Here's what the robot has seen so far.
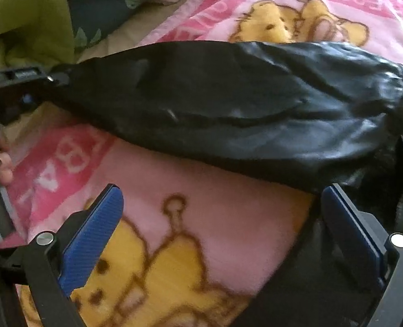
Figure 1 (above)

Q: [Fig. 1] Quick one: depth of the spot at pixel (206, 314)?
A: roughly 155 mm
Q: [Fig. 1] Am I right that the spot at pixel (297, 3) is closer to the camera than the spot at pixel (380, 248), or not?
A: no
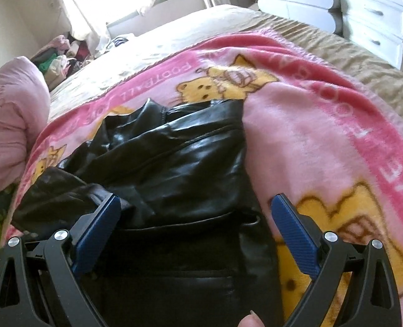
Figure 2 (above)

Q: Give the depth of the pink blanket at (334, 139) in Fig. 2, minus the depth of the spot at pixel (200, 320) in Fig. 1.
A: 62 mm
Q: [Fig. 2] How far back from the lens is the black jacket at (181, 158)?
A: roughly 256 mm
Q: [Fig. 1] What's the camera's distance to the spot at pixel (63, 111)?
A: roughly 294 mm
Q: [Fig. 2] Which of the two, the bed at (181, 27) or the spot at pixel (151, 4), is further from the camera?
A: the spot at pixel (151, 4)
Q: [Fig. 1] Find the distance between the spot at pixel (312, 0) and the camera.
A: roughly 306 mm
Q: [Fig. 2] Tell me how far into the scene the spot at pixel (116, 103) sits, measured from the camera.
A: roughly 520 mm
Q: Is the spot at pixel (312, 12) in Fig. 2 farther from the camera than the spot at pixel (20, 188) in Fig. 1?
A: yes
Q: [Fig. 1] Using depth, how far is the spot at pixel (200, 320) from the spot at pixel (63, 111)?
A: roughly 288 mm
